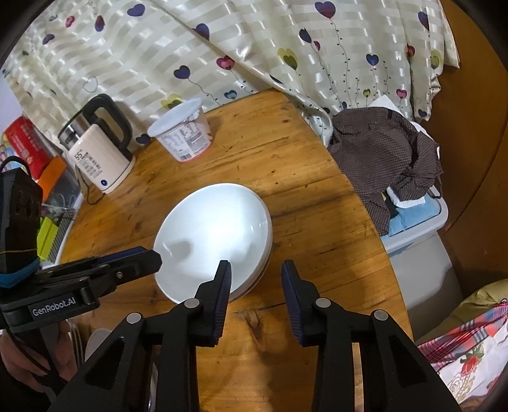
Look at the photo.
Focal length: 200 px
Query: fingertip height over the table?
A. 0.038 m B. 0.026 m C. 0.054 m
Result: C
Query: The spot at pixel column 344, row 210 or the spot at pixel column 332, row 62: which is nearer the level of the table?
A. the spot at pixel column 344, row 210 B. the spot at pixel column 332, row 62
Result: A
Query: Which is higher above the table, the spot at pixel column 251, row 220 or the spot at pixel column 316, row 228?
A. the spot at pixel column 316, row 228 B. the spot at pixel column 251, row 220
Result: B
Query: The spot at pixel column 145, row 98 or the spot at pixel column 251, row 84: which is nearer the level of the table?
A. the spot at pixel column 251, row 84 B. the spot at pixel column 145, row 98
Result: A
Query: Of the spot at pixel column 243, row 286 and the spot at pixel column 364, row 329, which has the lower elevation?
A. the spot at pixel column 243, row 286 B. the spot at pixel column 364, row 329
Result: A
